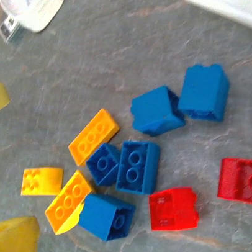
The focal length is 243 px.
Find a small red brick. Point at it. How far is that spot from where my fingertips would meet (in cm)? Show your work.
Where the fingertips would meet: pixel (161, 228), depth ≈ 9.3 cm
Small red brick: pixel (174, 208), depth ≈ 18.5 cm
Forward = object depth - fingertip depth = 18.5 - 9.3 = 9.2 cm
Right of the fingertips ≈ 1.0 cm
Down from the fingertips ≈ 1.9 cm
Straight-line distance = sqrt(forward^2 + right^2 + down^2) = sqrt(9.2^2 + 1.0^2 + 1.9^2) = 9.4 cm
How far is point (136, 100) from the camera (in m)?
0.233
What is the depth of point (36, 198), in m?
0.315
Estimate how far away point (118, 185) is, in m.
0.231
